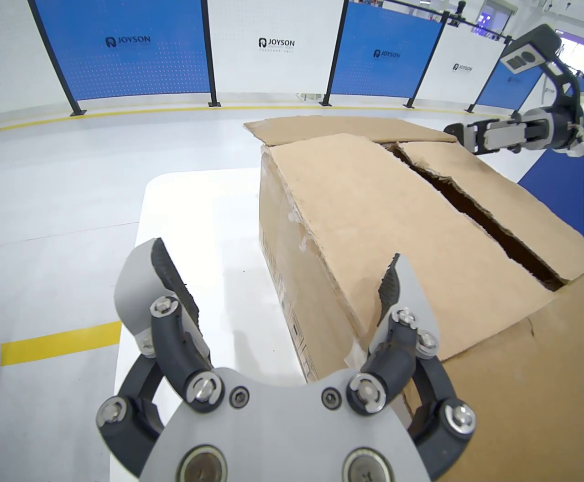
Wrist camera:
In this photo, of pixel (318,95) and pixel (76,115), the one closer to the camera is pixel (76,115).
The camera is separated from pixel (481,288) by 0.13 m.
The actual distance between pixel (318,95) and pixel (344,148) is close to 3.23 m.
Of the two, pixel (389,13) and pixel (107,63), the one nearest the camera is pixel (107,63).
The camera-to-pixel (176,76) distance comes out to 2.23 m.
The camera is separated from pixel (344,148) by 0.23 m.
